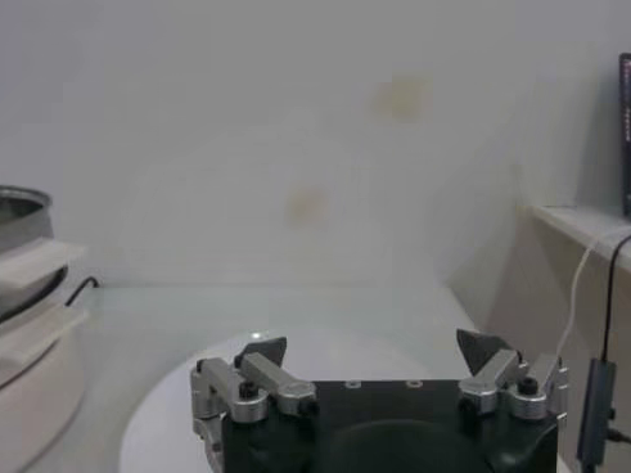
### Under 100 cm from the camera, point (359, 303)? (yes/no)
Yes

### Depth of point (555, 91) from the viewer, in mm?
652

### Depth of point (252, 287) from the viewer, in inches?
29.3

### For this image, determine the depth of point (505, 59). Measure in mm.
639

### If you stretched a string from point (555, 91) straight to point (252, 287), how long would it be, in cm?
59.5

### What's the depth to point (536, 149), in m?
0.679

